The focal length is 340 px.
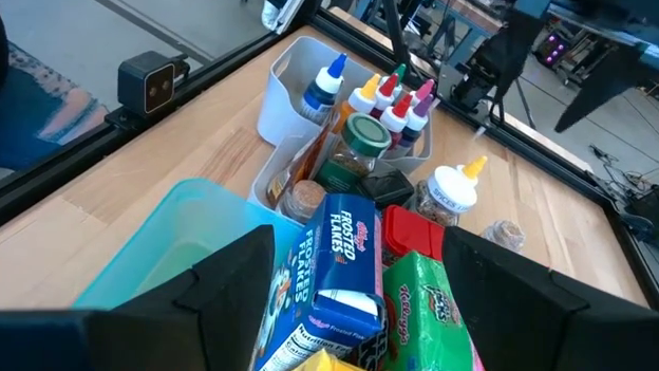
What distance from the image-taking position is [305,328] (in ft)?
0.537

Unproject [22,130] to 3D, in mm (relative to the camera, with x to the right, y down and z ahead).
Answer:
(-538, -96, 597)

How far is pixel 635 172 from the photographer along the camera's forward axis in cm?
353.2

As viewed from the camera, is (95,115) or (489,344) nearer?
(489,344)

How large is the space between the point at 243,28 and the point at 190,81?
2134 mm

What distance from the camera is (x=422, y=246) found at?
27.1 centimetres

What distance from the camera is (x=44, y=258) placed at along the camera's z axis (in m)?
0.230

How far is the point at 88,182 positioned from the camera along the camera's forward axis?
0.277 metres

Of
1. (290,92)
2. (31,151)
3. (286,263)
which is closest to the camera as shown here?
(286,263)

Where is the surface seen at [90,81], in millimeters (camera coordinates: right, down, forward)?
(-1007, -435, 1432)

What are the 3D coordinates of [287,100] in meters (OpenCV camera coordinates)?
(-0.042, -0.085, 0.346)

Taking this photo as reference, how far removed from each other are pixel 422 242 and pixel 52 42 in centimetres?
189.2

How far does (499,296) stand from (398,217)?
20.5cm

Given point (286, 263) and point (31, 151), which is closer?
point (286, 263)

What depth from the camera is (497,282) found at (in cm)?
7.7

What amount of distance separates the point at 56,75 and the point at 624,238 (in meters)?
1.119

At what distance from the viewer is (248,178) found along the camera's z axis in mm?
355

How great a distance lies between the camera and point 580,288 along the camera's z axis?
0.218ft

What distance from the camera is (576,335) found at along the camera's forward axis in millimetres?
57

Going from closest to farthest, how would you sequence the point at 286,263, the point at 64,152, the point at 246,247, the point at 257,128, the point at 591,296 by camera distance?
the point at 591,296, the point at 246,247, the point at 286,263, the point at 64,152, the point at 257,128

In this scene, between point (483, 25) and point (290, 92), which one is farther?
point (483, 25)

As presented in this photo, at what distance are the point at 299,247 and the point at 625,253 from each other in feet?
2.224

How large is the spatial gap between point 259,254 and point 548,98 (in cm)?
520.6
